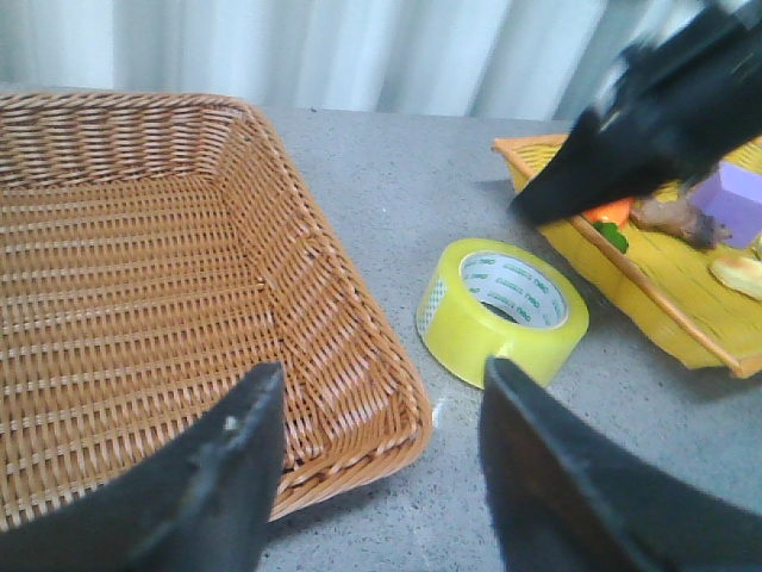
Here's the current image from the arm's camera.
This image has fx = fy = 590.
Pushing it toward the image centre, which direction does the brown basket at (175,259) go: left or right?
right
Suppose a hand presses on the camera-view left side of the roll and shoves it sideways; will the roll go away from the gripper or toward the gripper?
away from the gripper
